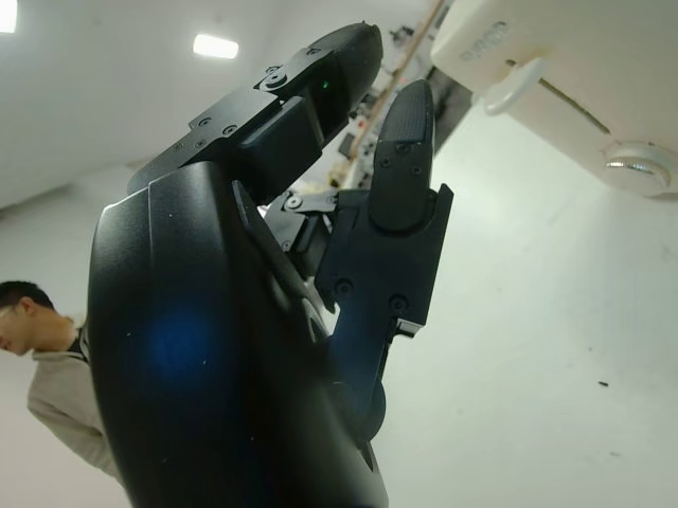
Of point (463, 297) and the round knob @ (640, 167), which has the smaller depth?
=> The round knob @ (640, 167).
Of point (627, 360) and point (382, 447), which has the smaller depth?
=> Point (627, 360).
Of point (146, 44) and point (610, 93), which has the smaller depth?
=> Point (610, 93).
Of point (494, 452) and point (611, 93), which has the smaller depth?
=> Point (611, 93).
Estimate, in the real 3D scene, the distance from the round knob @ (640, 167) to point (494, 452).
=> 188 mm.
